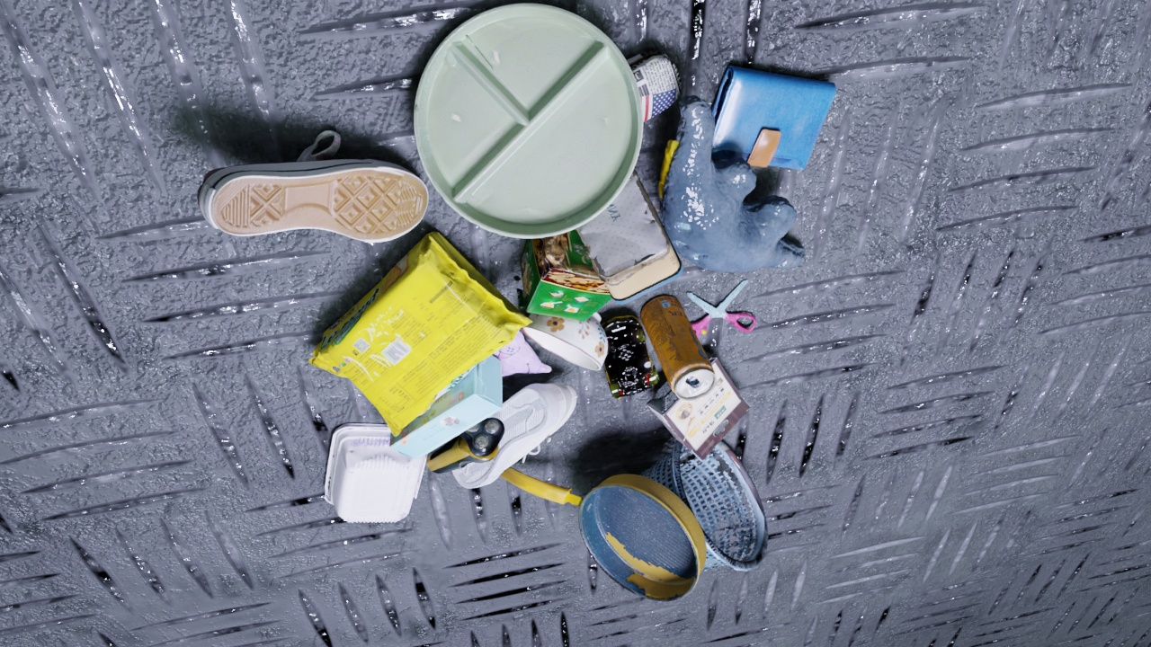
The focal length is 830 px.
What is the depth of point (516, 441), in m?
1.119
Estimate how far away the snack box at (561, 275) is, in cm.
97.2
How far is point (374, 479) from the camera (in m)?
1.151
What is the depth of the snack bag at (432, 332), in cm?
97.9
